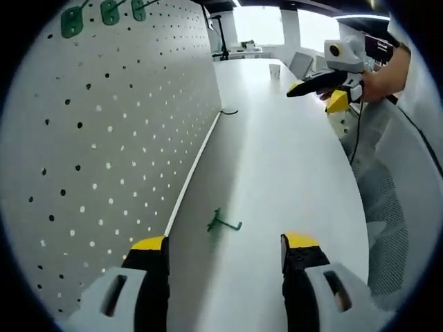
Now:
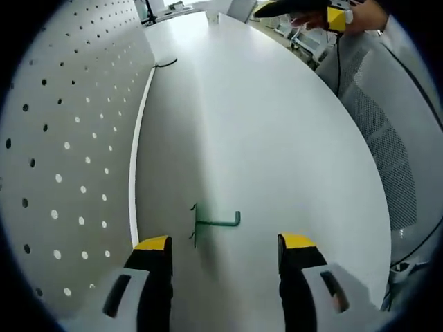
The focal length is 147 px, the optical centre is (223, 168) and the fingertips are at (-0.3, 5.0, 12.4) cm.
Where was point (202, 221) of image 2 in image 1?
[219, 220]
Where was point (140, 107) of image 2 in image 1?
[201, 147]
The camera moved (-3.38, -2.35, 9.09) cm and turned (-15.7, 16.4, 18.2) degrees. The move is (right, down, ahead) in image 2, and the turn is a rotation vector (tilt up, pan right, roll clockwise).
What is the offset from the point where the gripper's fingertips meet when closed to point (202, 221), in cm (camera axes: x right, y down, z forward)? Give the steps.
In image 1: (219, 220)
Lens distortion: small
With the camera's turn undone = (219, 220) rotated by (15.7, -16.4, -18.2) degrees = (188, 184)
Shift in y = 184 − 221 = -37 px
Pixels from centre = 184 − 168 = 16 px
Depth = (focal length × move down − pixels from centre × move ahead) ÷ shift = (147 × (-2.35) − 16 × 9.09) ÷ (-37) = (-345.45 − 145.44) ÷ (-37) = -490.89 ÷ (-37) = 13.3 cm
Right of the camera ≈ -2.0 cm
Down from the camera ≈ 5.0 cm
Offset = (right, down, depth) − fingertips = (-2.0, 5.0, 13.3) − (-0.3, 5.0, 12.4) = (-1.7, 0.0, 0.9) cm
Between the fingers? maybe
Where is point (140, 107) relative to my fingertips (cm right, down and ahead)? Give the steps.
In image 1: (201, 147)
Lens distortion: too large to triangulate
Depth by eye ≈ 19.5 cm
Right of the camera ≈ -13.5 cm
Down from the camera ≈ -9.9 cm
Offset = (right, down, depth) − fingertips = (-13.5, -9.9, 19.5) − (-0.3, 5.0, 12.4) = (-13.2, -14.9, 7.1) cm
Between the fingers? no
